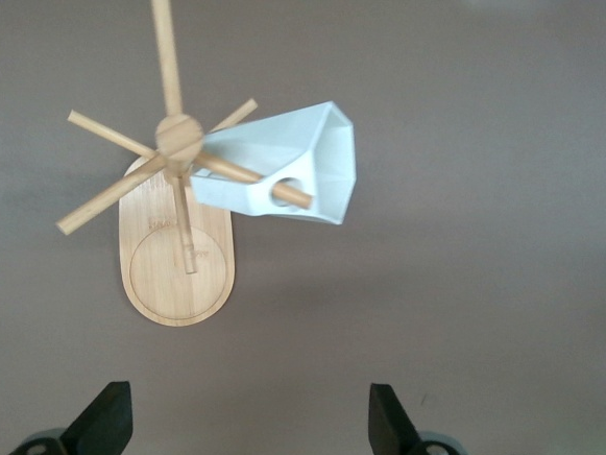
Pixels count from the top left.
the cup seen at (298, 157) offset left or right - 2.4 centimeters right.
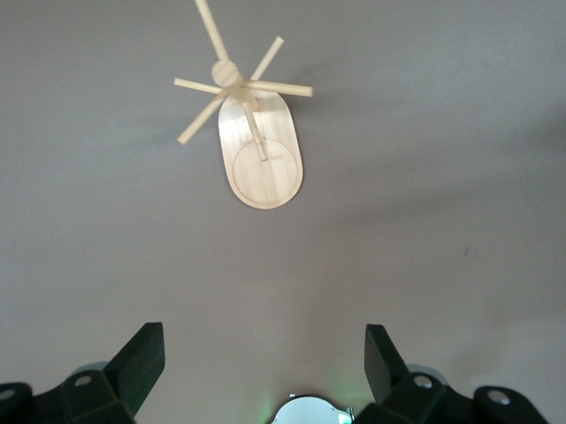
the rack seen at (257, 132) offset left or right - 3.1 centimeters left.
